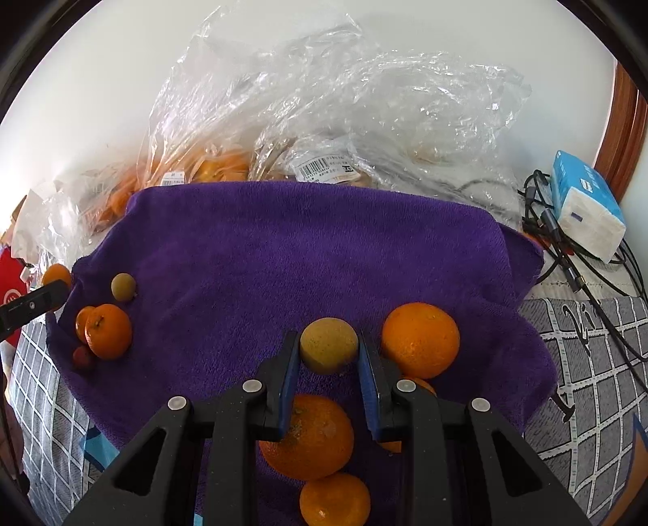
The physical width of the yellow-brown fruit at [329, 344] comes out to 2.7 cm.
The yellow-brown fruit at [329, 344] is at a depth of 10.4 cm.
